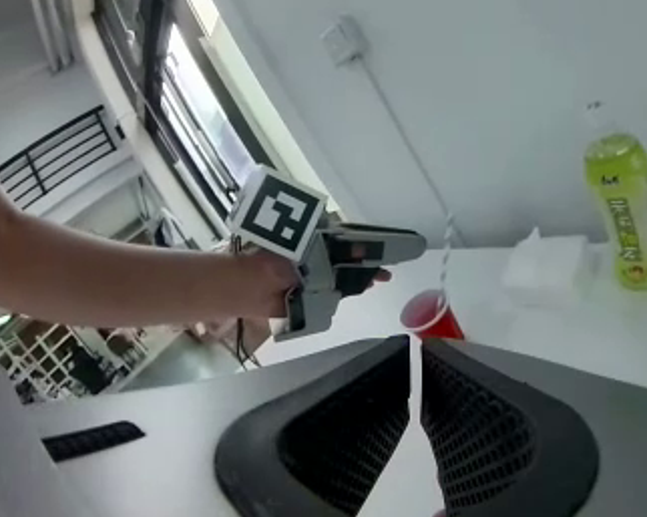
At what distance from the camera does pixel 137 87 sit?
2.69 m

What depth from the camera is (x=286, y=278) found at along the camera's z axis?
29.2cm

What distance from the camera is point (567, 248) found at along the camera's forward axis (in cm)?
29.5

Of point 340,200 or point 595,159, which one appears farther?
point 340,200

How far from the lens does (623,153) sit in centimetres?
17.1

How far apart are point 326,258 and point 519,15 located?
1.415ft

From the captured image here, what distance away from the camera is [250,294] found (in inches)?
11.77

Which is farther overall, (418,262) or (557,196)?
(418,262)

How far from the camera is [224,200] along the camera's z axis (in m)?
2.90

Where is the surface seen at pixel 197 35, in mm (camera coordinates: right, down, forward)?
(-805, -1207, 1485)

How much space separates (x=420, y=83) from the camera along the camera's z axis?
48.3 cm

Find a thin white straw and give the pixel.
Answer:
(445,264)

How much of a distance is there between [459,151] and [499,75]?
0.582ft

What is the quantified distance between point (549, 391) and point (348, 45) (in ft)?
2.12

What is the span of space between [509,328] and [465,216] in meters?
0.35

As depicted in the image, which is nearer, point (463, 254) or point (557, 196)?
point (557, 196)

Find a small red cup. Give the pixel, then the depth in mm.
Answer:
(430,314), 380 mm

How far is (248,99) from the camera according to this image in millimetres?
1532

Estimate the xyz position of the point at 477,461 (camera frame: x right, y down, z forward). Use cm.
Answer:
(3.8, 5.9, 7.4)
